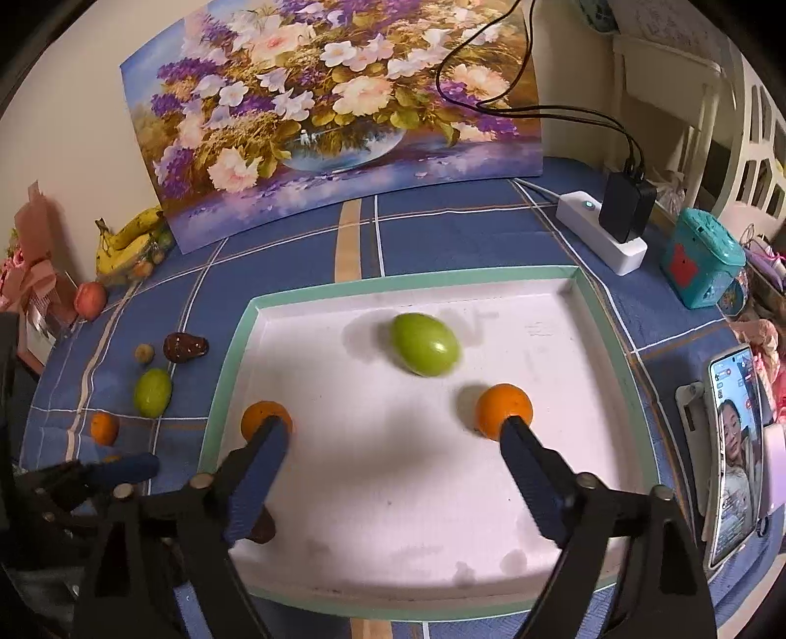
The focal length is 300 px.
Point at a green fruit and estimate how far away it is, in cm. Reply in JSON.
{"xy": [425, 344], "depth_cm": 19.7}
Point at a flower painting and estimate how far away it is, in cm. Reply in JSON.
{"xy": [333, 112], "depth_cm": 30.0}
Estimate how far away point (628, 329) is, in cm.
20.0
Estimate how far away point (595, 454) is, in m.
0.15
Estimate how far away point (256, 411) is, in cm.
18.4
